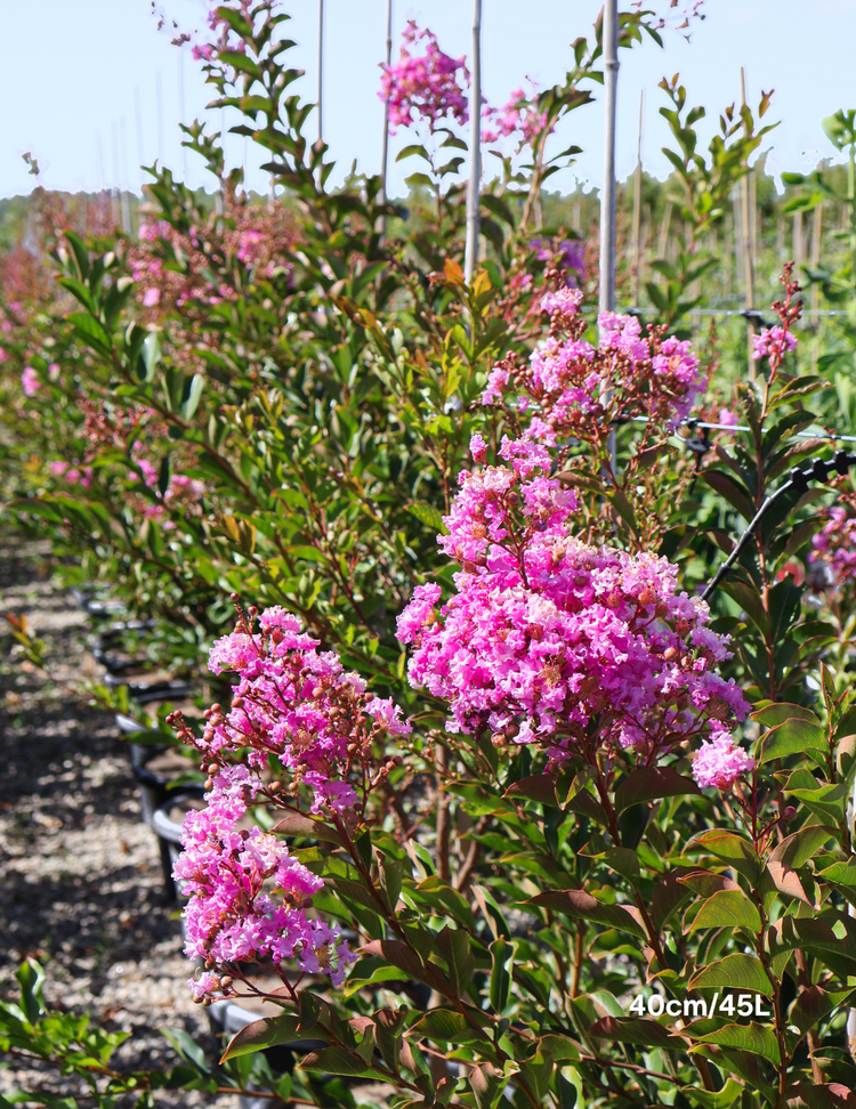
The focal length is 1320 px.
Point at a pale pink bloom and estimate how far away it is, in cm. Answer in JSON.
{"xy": [424, 85], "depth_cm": 145.9}
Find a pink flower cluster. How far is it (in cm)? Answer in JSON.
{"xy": [563, 626], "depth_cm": 82.1}
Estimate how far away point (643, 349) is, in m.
0.975
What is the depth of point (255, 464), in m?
1.294
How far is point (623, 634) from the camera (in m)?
0.819
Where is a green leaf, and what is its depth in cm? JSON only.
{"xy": [590, 909], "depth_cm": 84.1}
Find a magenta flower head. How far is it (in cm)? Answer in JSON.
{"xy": [312, 758], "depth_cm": 85.4}
